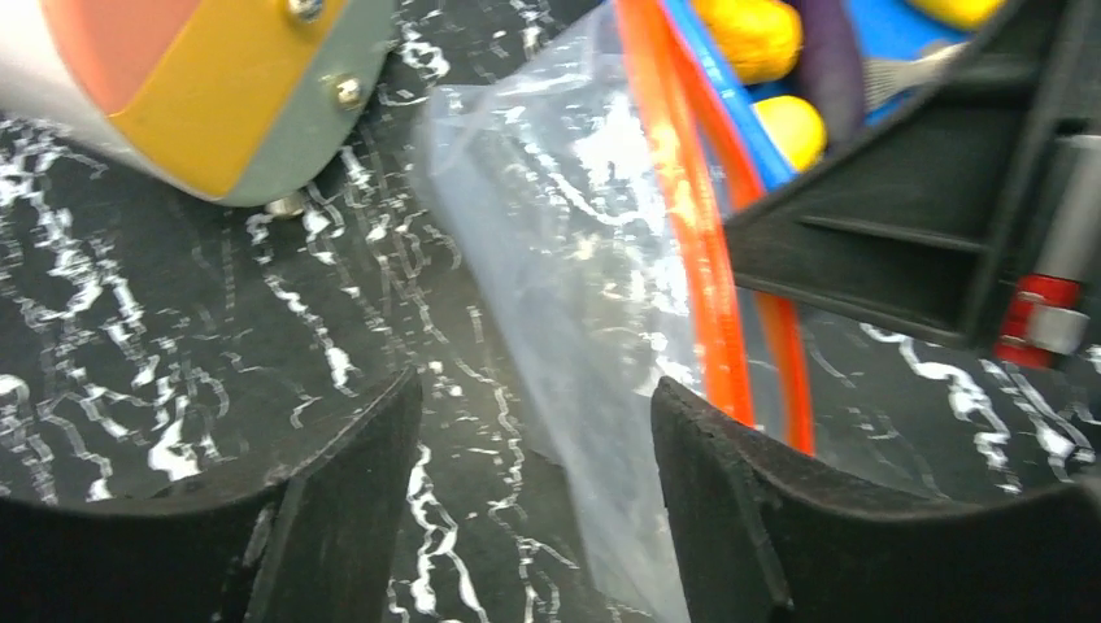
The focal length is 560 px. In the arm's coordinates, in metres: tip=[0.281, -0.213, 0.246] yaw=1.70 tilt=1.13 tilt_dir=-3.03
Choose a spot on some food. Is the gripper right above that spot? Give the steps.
Food: at (754, 26)
Spot straight below the gripper: (532, 434)
Error right in the picture ≈ 0.150 m
Error up in the picture ≈ 0.267 m
Picture right, in the arm's axes = (cos(yaw), sin(yaw)) = (cos(1.70), sin(1.70)) = (-0.129, 0.992)
Picture up, in the arm's axes = (-sin(yaw), cos(yaw)) = (-0.992, -0.129)
Move = error right · picture right + error up · picture up = 0.150 · (-0.129, 0.992) + 0.267 · (-0.992, -0.129) = (-0.284, 0.114) m
New position = tip + move = (0.281, -0.213) + (-0.284, 0.114) = (-0.003, -0.099) m
Length of the move = √((-0.284)² + 0.114²) = 0.306 m
Lined up (within 0.02 m)? 0.306 ≥ 0.02, so no
